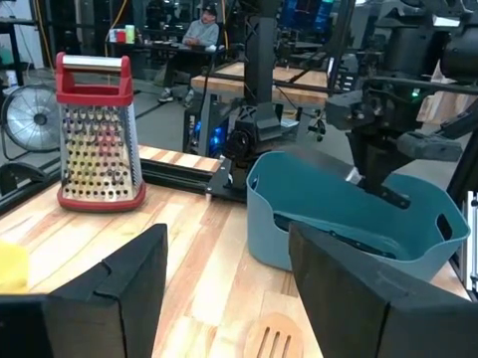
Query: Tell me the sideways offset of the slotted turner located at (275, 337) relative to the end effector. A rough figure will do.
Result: right: 7 cm
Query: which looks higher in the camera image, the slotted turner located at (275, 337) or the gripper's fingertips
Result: the gripper's fingertips
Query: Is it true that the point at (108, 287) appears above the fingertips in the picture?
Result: no
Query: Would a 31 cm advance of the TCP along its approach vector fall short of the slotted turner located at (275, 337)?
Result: no
